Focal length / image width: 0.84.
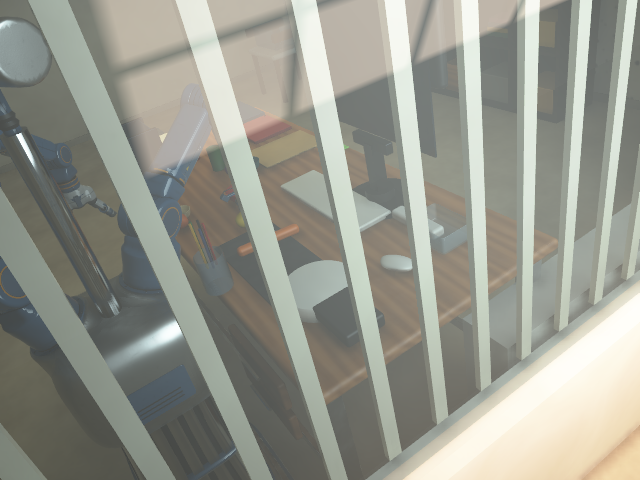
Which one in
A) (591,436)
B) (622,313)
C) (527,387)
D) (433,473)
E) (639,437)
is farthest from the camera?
(639,437)

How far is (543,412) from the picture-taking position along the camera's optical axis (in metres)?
1.353

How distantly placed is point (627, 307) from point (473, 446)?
631 millimetres

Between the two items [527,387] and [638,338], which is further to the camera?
[638,338]

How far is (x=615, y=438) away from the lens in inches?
68.10

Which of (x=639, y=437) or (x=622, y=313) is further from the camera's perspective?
(x=639, y=437)

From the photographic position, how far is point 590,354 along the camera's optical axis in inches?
55.64

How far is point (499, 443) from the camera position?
128.5 centimetres

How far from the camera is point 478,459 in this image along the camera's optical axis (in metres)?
1.257

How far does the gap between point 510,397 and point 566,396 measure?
161 mm

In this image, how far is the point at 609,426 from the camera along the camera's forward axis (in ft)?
5.433

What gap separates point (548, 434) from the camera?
1424 millimetres

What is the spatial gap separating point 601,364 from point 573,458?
1.141 ft

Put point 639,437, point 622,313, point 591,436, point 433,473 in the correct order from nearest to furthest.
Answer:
point 433,473, point 622,313, point 591,436, point 639,437

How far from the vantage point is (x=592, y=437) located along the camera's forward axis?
1612mm

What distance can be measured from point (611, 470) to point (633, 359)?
0.415 m

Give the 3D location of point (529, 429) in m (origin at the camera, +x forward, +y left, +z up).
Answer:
(1.347, -0.518, -0.469)

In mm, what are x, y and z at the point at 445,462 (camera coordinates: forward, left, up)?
(1248, -287, -510)

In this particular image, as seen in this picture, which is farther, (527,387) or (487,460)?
(527,387)

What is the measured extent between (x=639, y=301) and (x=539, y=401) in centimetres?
46.7

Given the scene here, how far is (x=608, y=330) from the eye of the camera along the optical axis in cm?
146.6

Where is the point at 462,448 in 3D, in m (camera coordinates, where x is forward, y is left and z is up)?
(1.268, -0.332, -0.485)

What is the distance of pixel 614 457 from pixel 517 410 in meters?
0.685
